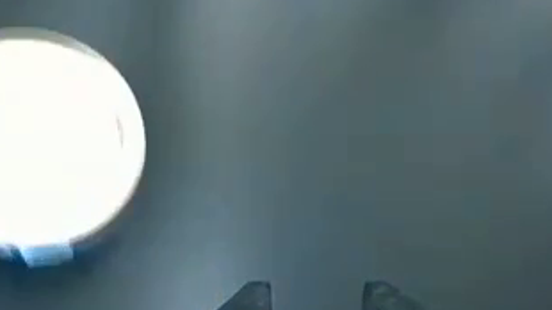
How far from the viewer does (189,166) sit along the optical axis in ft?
0.92

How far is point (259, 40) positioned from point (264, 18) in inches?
0.58

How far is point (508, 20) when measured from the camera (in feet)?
1.26

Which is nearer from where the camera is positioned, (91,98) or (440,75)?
(91,98)

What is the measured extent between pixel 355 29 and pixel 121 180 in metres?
0.18

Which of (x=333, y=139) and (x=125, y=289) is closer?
(x=125, y=289)

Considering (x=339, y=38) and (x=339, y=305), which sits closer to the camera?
(x=339, y=305)

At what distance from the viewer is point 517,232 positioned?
32.3cm

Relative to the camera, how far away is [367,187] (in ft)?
1.00

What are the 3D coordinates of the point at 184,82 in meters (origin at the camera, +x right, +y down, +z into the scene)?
(-0.047, -0.036, 0.296)

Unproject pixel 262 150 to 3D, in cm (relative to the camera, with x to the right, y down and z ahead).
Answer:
(-0.7, -0.2, 29.5)

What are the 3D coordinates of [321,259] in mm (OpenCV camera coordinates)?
(22, 52, 282)

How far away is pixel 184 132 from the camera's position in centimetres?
28.5

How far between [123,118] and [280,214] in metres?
0.09

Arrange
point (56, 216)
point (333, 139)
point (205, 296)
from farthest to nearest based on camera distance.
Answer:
point (333, 139) → point (205, 296) → point (56, 216)

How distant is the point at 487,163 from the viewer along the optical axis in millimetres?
335

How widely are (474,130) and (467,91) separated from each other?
0.085ft

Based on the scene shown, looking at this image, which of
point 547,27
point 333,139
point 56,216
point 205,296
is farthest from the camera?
point 547,27

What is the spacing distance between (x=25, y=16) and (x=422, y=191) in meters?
0.22

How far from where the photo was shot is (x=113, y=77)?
241mm

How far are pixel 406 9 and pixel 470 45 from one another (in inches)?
1.83

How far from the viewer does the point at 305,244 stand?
0.927 ft

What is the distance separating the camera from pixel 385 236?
0.977ft
